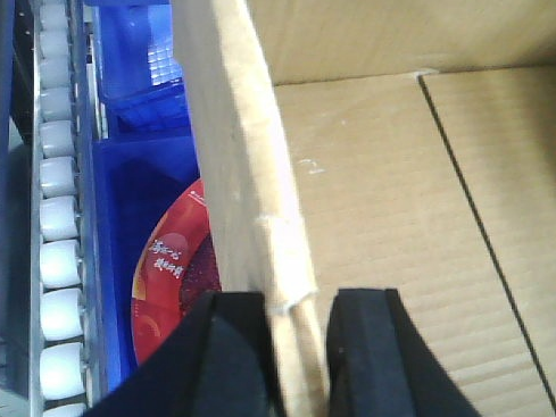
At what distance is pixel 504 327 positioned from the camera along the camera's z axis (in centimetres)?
31.5

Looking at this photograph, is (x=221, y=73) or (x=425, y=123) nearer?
(x=221, y=73)

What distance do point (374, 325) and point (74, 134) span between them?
1.447 ft

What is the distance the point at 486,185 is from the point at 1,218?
32.0cm

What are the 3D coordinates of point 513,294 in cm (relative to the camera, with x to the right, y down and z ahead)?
(13.3, 4.9, 32.1)

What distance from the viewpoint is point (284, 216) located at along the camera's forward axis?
98 millimetres

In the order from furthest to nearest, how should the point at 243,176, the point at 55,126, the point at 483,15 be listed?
the point at 55,126 → the point at 483,15 → the point at 243,176

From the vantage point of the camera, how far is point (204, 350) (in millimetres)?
88

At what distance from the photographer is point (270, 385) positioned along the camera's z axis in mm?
88

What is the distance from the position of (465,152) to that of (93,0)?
391 mm

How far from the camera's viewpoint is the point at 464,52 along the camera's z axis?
34.5 cm

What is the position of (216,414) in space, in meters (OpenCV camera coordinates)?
(-0.008, 0.027, 0.077)

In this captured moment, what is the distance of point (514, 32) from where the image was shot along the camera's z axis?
0.33 metres

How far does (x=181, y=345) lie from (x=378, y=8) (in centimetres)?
24.7

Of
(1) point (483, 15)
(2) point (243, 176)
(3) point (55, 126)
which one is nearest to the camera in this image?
(2) point (243, 176)

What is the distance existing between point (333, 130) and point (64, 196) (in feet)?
0.77

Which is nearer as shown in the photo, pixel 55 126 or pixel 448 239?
pixel 448 239

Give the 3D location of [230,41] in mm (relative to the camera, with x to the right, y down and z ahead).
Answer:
(-9, -33, 109)

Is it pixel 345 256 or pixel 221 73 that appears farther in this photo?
pixel 345 256

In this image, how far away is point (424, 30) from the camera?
1.034ft

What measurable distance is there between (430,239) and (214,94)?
231 millimetres

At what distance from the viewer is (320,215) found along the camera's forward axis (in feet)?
1.05

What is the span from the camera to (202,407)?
0.08m
